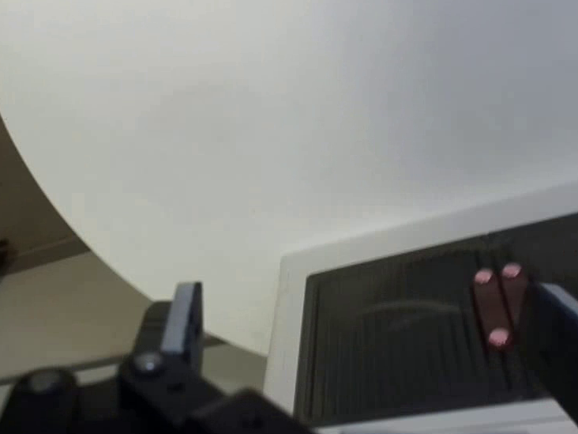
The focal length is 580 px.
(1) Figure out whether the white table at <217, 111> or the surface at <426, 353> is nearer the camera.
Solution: surface at <426, 353>
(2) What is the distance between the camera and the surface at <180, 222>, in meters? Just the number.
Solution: 0.68
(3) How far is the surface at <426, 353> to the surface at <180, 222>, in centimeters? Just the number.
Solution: 32
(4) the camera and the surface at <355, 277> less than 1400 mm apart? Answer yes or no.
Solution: yes
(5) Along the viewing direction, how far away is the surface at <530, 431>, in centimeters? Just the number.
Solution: 42
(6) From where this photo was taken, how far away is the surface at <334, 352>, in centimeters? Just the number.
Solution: 54
